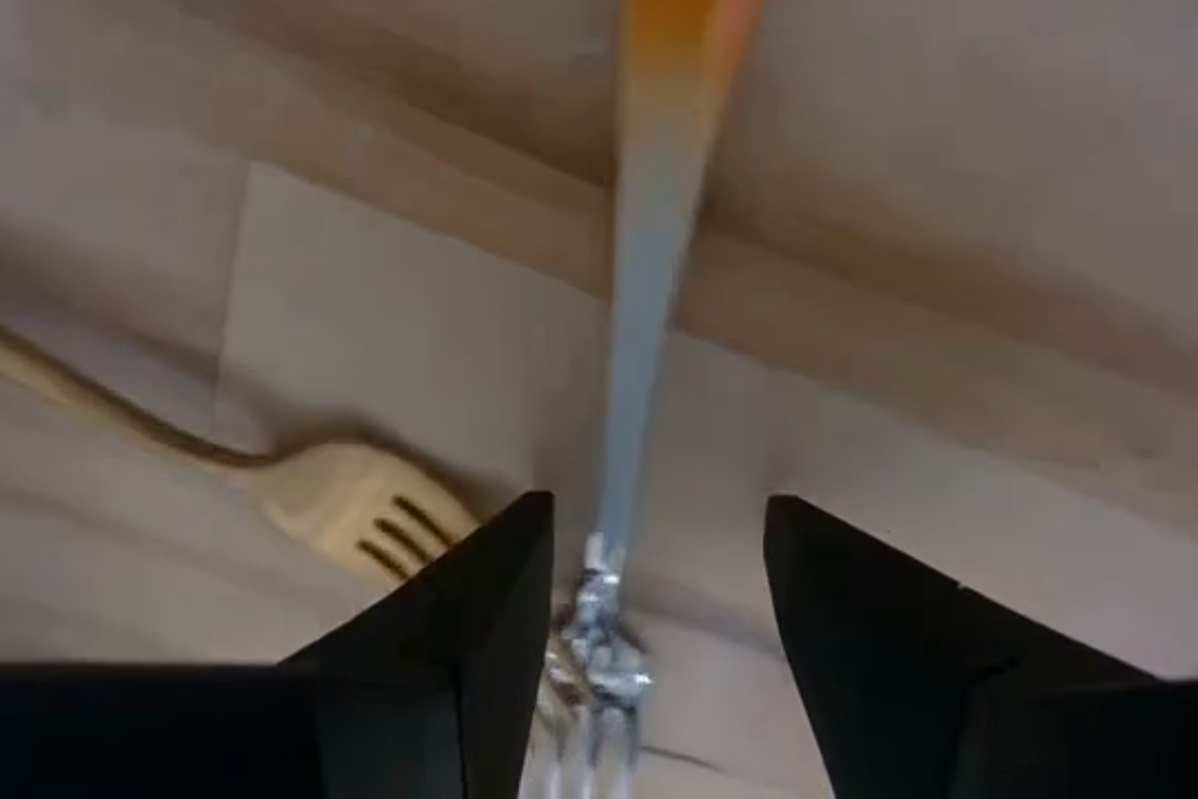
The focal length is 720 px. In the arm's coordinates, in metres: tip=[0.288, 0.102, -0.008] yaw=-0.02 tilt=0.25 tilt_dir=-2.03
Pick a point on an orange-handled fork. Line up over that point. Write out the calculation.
Orange-handled fork: at (637, 334)
Going straight down, the gripper lands at: (675, 516)
Gap right in the image ≈ -0.007 m
Gap up in the image ≈ 0.032 m
Image right, in the arm's axes = (cos(yaw), sin(yaw)) = (cos(-0.02), sin(-0.02)) = (1.000, -0.020)
Image up, in the arm's axes = (-sin(yaw), cos(yaw)) = (0.020, 1.000)
Move = gap right * image right + gap up * image up = -0.007 * (1.000, -0.020) + 0.032 * (0.020, 1.000) = (-0.006, 0.032) m
Goal = tip + move = (0.288, 0.102) + (-0.006, 0.032) = (0.282, 0.134) m
Distance to move = sqrt((-0.006)^2 + 0.032^2) = 0.033 m
Lined up already (within 0.02 m)? 0.033 >= 0.02, so no
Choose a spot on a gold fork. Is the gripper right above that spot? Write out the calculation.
Gold fork: at (373, 516)
Going straight down, the gripper lands at: (675, 516)
Gap right in the image ≈ -0.048 m
Gap up in the image ≈ 0.000 m
Image right, in the arm's axes = (cos(yaw), sin(yaw)) = (cos(-0.02), sin(-0.02)) = (1.000, -0.020)
Image up, in the arm's axes = (-sin(yaw), cos(yaw)) = (0.020, 1.000)
Move = gap right * image right + gap up * image up = -0.048 * (1.000, -0.020) + 0.000 * (0.020, 1.000) = (-0.048, 0.001) m
Goal = tip + move = (0.288, 0.102) + (-0.048, 0.001) = (0.240, 0.103) m
Distance to move = sqrt((-0.048)^2 + 0.001^2) = 0.048 m
Lined up (within 0.02 m)? 0.048 >= 0.02, so no
